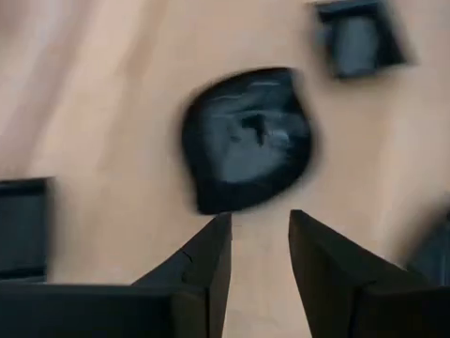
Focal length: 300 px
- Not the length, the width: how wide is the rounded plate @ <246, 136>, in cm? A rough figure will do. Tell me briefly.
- Probably around 9 centimeters.
